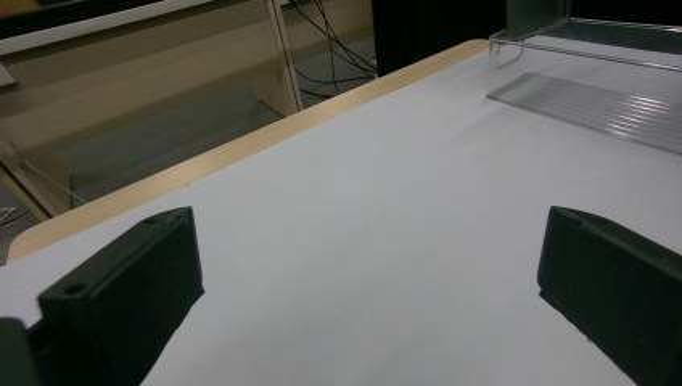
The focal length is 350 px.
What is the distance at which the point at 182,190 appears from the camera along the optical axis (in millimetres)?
388

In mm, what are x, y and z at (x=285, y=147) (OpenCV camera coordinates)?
(-68, -57, 431)

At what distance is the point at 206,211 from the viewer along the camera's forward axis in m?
0.353

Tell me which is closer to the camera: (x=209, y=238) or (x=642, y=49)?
(x=209, y=238)

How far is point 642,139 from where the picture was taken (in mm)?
336

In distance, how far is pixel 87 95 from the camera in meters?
1.339

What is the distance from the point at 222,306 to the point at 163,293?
0.668 ft

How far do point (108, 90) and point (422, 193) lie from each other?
58.84 inches

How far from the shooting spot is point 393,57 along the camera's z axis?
163.9 centimetres

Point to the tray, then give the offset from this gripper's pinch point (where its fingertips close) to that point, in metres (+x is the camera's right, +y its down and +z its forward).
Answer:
[595,97], offset (0.280, -0.117, 0.279)

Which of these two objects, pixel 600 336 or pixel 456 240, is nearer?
pixel 600 336

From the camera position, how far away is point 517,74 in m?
0.432

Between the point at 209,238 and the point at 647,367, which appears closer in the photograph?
the point at 647,367

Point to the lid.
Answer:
[534,16]

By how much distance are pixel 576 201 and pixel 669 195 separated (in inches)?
2.78

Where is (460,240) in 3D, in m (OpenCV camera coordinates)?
(0.095, 0.037, 0.277)

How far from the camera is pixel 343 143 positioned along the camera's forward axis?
16.46 inches

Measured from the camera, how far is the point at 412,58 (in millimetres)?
1629

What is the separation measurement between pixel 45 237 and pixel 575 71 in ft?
2.075
